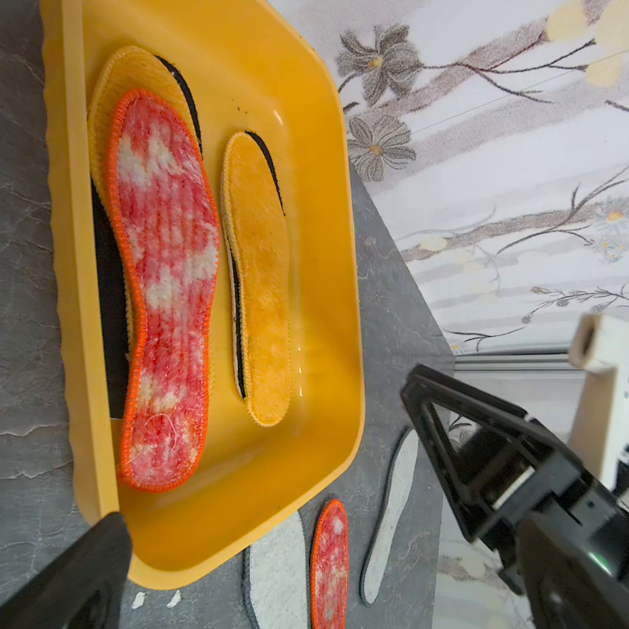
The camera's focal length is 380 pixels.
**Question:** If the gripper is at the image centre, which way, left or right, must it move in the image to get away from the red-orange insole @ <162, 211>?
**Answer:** right

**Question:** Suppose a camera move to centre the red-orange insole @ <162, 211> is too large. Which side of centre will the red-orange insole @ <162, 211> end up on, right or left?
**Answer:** right

